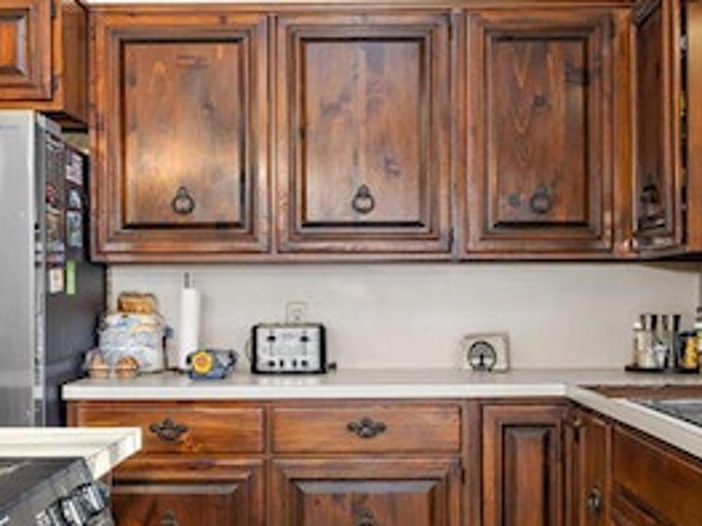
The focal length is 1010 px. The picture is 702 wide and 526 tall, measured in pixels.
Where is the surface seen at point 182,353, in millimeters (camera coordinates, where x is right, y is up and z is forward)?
(-590, -322, 3556)

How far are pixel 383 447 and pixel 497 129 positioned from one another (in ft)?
3.64

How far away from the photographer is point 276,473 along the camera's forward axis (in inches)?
121

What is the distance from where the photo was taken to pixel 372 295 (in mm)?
3709

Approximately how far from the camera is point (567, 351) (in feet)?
12.2

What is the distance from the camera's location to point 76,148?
3461 millimetres

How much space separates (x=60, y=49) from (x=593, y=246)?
1.81 m

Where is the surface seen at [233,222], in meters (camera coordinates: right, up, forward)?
(-0.39, 0.13, 3.37)

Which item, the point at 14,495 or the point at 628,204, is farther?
the point at 628,204

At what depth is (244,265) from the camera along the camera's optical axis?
3526 millimetres

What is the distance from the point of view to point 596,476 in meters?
2.77

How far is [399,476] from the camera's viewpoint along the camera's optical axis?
3072 millimetres

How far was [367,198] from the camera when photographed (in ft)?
11.1

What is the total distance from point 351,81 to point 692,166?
3.78 ft

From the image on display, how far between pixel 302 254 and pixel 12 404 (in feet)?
3.39

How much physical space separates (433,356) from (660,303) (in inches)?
33.6

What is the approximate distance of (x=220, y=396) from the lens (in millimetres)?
3073

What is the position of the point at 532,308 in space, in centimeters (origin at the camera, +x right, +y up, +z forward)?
(67, -17, 371)

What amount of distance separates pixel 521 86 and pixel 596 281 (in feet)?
2.65

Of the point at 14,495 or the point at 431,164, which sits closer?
the point at 14,495

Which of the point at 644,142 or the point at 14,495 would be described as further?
the point at 644,142
